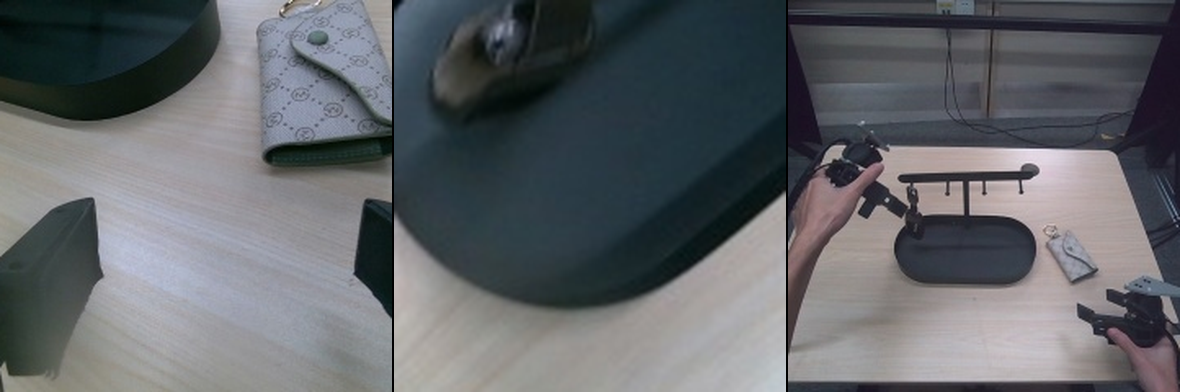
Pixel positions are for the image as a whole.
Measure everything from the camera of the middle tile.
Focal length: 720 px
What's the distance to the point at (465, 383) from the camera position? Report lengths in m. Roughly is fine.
~0.27 metres
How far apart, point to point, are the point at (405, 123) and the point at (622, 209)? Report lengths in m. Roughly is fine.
~0.09 metres
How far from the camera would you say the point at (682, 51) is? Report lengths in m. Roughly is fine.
~0.30 metres
